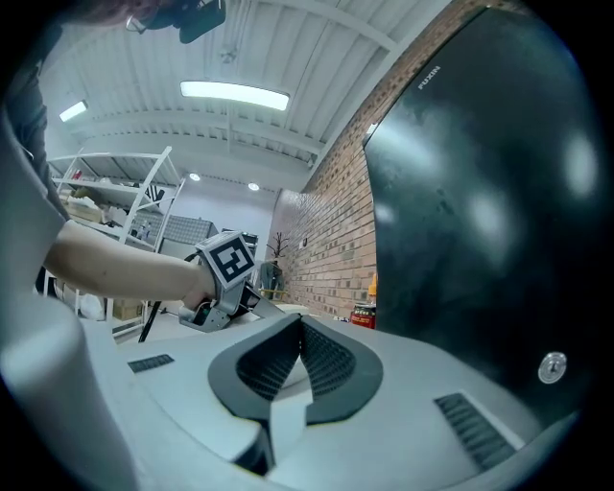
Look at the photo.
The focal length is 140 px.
What's the camera's distance to point (x=311, y=211)? In feet, please. No need to be exact. Answer in a sentence.
The depth of point (x=311, y=211) is 6 feet.

hey which is further back, point (x=300, y=177) or point (x=290, y=227)
Answer in a sentence.
Given point (x=300, y=177) and point (x=290, y=227), the farther one from the lens is point (x=290, y=227).

Judge whether point (x=208, y=137) lies more than 2.8 feet away from the camera.
Yes

What distance separates point (x=208, y=137) from point (x=300, y=177)? In feet, please. No need to be exact. Answer in a sentence.
The Euclidean distance from point (x=208, y=137) to point (x=300, y=177) measures 6 feet.

